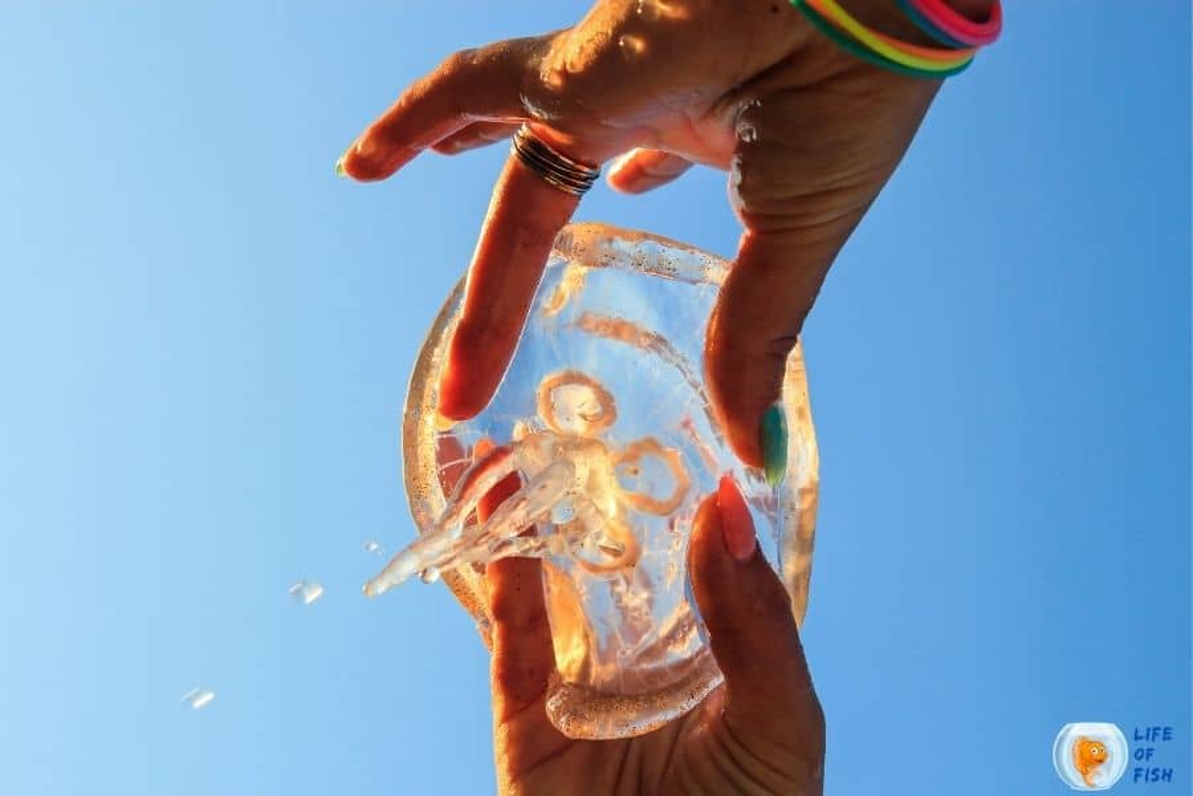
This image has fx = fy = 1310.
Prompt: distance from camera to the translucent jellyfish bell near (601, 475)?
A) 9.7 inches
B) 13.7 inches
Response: B

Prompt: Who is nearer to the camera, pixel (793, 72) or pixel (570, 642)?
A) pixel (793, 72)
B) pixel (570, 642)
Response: A

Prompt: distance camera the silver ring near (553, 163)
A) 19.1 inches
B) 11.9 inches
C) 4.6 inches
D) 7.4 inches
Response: B

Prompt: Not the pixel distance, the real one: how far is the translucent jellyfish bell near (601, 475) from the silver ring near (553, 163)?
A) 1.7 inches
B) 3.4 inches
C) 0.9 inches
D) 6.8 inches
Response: B

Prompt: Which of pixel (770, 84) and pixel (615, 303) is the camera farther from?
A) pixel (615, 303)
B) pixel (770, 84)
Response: A

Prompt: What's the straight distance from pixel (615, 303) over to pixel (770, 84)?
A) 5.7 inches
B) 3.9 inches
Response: B

